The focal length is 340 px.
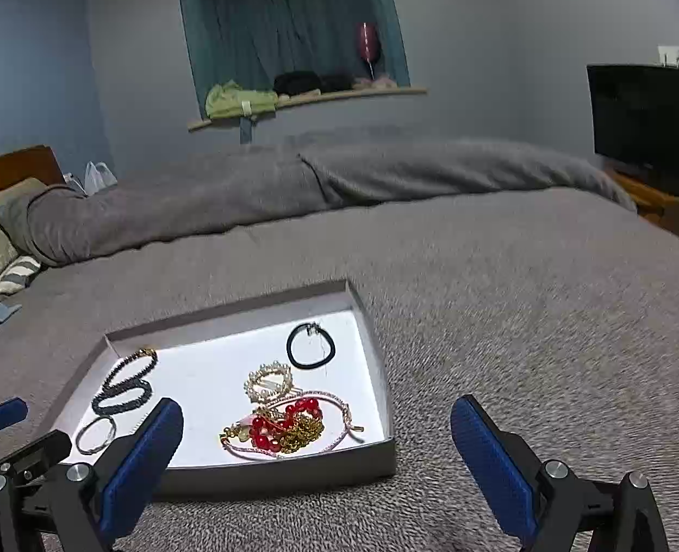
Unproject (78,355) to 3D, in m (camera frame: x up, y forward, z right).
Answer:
(-0.098, 0.336, -0.347)

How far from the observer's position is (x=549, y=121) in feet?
5.078

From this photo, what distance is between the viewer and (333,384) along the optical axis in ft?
0.795

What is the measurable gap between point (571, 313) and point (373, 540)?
26.4 centimetres

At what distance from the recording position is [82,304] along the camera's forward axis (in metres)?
0.490

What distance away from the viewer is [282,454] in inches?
7.49

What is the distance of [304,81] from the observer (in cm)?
199.7

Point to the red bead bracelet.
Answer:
(288,426)

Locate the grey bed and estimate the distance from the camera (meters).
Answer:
(535, 306), 0.285 meters

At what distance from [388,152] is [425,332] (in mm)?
532

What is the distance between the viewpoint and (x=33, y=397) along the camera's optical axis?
10.28 inches

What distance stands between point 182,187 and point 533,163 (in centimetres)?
89.9

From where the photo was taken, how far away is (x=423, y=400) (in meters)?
0.214

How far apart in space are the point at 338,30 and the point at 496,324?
9.387 ft

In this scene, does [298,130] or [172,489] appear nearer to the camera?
[172,489]

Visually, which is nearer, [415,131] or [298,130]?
[415,131]

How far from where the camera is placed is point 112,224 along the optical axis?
2.428ft

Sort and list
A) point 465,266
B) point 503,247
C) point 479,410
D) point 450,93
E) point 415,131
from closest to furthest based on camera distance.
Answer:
1. point 479,410
2. point 465,266
3. point 503,247
4. point 415,131
5. point 450,93

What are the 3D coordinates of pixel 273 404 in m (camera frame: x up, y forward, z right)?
(-0.094, 0.231, -0.048)
